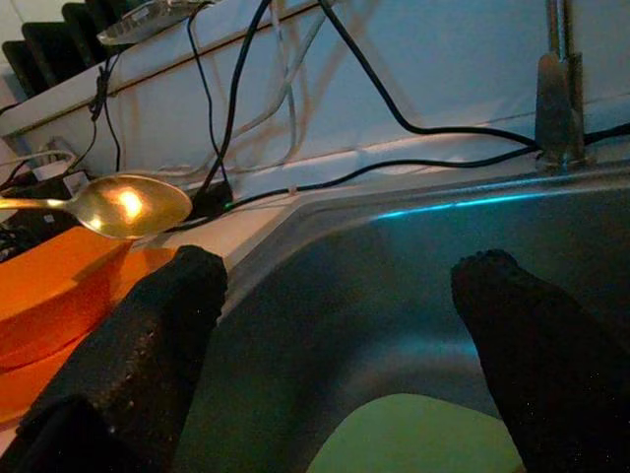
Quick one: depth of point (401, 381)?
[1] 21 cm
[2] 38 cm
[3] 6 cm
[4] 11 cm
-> [2]
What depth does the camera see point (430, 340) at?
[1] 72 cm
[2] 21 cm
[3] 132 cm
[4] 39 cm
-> [4]
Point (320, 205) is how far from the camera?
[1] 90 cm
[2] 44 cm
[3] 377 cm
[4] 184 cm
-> [2]
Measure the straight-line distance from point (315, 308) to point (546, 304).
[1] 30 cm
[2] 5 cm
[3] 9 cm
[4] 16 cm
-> [1]
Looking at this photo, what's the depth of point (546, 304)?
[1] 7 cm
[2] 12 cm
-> [1]
